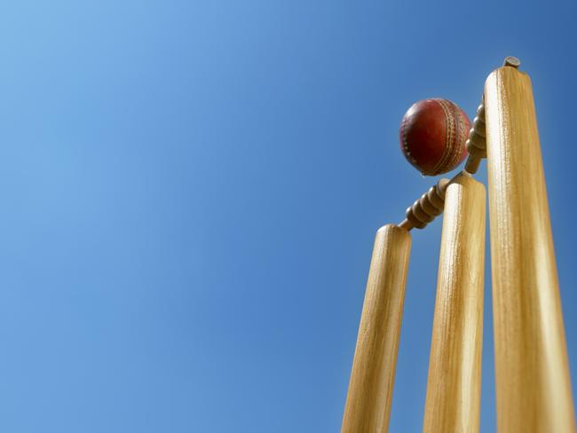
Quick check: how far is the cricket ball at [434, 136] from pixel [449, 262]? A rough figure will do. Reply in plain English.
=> That's roughly 16cm.
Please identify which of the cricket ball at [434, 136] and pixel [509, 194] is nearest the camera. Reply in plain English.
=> The nearer one is pixel [509, 194].
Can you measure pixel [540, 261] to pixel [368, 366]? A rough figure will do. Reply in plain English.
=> 23cm
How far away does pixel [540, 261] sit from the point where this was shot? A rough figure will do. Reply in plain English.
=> Maybe 57cm.
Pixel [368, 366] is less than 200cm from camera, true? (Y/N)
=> Y
